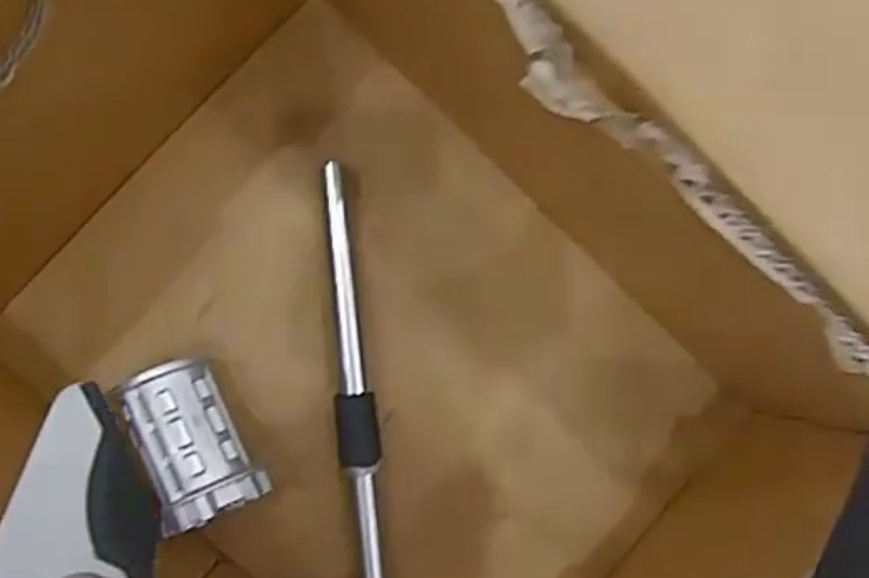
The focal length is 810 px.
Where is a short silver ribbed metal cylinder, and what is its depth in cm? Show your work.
Location: (186, 447)
Edge pixels: (164, 364), (219, 514)
Span in pixels = sqrt((219 - 164)^2 + (514 - 364)^2) = 160 px
Actual span ≈ 6.3 cm
Depth = focal length * actual span / span in pixels = 810 * 6.3 / 160 = 31.9 cm
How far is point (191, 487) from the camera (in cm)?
31.6
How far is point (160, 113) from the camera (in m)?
0.331
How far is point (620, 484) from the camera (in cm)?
39.1
